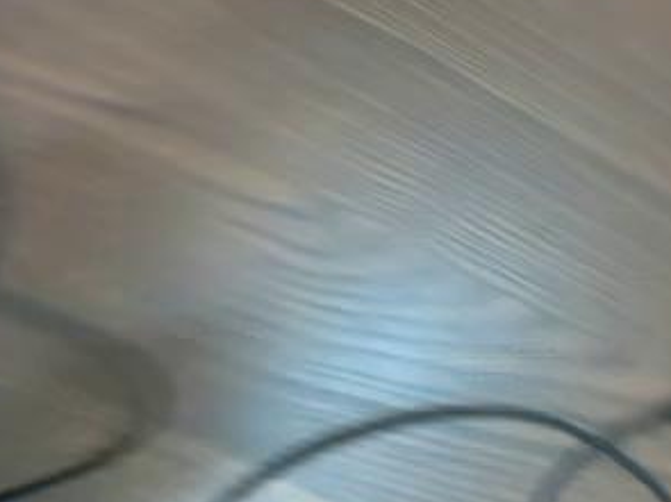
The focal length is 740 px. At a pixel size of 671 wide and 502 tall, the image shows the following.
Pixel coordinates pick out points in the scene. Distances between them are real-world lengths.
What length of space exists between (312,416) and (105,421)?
0.088 meters

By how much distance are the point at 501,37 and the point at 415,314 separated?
150mm

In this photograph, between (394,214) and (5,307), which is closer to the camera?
(5,307)

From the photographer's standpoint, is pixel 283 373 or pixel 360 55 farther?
pixel 360 55

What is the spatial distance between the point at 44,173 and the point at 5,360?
0.079m

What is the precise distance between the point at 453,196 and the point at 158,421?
0.173 m

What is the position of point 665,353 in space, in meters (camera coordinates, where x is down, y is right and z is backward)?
(0.055, 0.177, -0.377)

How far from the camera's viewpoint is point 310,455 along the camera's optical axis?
0.335m

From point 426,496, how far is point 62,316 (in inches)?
7.14

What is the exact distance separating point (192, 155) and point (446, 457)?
7.21 inches

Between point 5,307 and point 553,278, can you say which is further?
point 553,278

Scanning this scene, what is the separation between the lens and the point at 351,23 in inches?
14.33

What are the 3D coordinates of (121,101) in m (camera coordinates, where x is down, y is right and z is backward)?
(-0.064, -0.091, -0.338)

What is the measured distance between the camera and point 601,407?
1.202 feet

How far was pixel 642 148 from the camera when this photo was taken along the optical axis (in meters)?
0.389

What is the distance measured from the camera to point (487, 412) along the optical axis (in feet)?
1.160

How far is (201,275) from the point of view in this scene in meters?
0.335

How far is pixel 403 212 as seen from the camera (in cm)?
35.8

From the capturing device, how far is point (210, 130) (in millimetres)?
344

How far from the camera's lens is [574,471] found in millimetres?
359

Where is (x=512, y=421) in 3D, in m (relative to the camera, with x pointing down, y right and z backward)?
(0.085, 0.089, -0.355)
